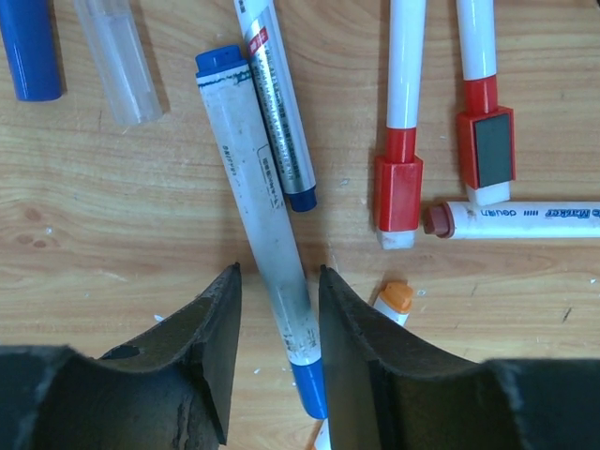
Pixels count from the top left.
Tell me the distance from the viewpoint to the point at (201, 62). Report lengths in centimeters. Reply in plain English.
The point at (201, 62) sits 11.0 centimeters from the camera.
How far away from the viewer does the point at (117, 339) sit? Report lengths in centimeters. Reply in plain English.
From the lens, the point at (117, 339) is about 16.0 centimeters away.
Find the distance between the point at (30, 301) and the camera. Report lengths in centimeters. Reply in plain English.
Measured from the camera, the point at (30, 301) is 15.0 centimeters away.
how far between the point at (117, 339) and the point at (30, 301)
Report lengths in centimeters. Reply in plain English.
The distance from the point at (117, 339) to the point at (30, 301) is 3.6 centimeters.
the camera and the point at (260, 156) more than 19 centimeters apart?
No
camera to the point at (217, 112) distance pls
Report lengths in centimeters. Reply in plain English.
The point at (217, 112) sits 11.4 centimeters from the camera.
